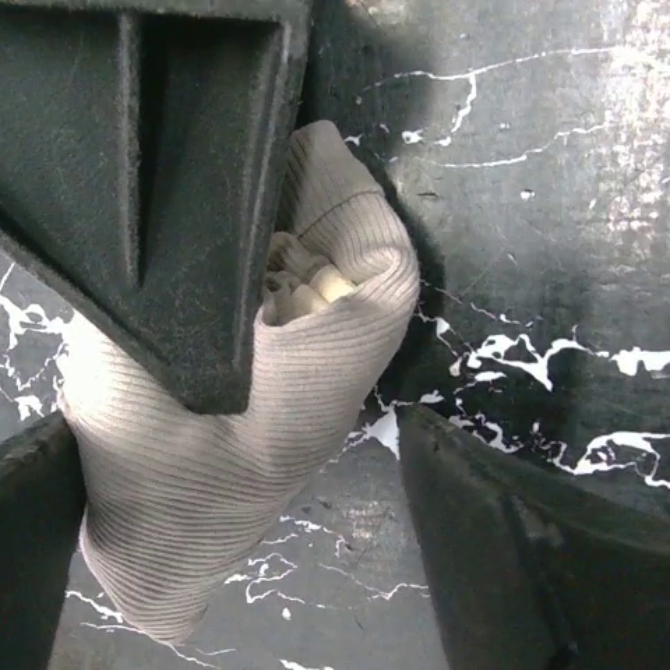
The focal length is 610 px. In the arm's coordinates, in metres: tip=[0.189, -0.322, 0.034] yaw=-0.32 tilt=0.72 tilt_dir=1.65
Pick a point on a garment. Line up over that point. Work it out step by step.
Garment: at (194, 478)
Going straight down, the gripper lands at: (246, 412)
Offset right in the picture ≈ 0.000 m
Offset up in the picture ≈ -0.003 m
Picture right, in the arm's axes = (cos(yaw), sin(yaw)) = (cos(-0.32), sin(-0.32)) = (0.949, -0.315)
Picture up, in the arm's axes = (-sin(yaw), cos(yaw)) = (0.315, 0.949)
Move = offset right · picture right + offset up · picture up = 0.000 · (0.949, -0.315) + (-0.003) · (0.315, 0.949) = (-0.001, -0.003) m
New position = tip + move = (0.189, -0.322) + (-0.001, -0.003) = (0.188, -0.325) m
Distance to move = √((-0.001)² + (-0.003)²) = 0.003 m
Lined up to begin with (within 0.02 m)? 0.003 < 0.02, so yes
